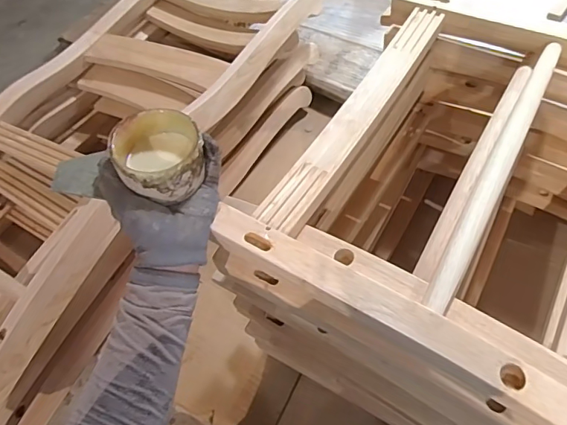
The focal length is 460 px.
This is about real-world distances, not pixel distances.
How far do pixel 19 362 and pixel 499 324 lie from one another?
1.913 ft

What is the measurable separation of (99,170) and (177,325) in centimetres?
16.8

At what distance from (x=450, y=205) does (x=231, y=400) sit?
0.470m

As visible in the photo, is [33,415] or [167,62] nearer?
[33,415]

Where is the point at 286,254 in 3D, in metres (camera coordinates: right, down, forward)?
(0.004, 0.036, 0.418)

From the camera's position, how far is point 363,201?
673 millimetres

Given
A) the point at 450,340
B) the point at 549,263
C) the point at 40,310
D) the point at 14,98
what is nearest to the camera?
the point at 450,340

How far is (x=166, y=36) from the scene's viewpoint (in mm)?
1138

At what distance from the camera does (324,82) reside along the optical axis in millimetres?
1036

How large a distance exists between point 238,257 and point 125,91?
0.684 m

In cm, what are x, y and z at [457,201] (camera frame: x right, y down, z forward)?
(17.9, -1.3, 45.7)

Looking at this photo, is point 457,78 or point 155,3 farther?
point 155,3

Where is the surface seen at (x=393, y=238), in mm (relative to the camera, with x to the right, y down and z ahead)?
(194, 42, 785)

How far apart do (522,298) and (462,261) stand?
0.423m

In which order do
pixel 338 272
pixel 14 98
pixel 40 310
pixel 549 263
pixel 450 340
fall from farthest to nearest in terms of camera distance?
pixel 14 98 → pixel 549 263 → pixel 40 310 → pixel 338 272 → pixel 450 340

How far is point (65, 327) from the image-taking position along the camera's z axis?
2.379 feet

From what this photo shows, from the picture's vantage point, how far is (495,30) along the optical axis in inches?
23.79

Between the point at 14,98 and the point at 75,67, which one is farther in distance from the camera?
the point at 75,67

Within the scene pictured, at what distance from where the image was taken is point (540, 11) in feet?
3.480

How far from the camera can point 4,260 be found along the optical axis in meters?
1.025

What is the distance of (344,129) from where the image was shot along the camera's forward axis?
1.663ft

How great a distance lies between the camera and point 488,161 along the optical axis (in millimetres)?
459

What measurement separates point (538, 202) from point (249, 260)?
1.809ft
